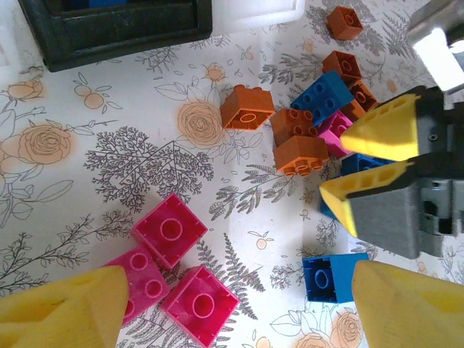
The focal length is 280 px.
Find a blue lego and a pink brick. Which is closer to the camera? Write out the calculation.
Blue lego: pixel (328, 94), depth ≈ 23.9 cm
Pink brick: pixel (200, 304), depth ≈ 16.0 cm
Depths: 16.0 < 23.9
Closer to the camera: pink brick
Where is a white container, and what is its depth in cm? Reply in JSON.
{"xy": [234, 16], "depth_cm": 22.8}
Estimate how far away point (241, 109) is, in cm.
20.8
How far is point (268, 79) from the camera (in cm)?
27.5
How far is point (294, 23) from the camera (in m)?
0.33
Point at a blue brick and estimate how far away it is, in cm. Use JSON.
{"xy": [355, 163], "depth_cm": 25.7}
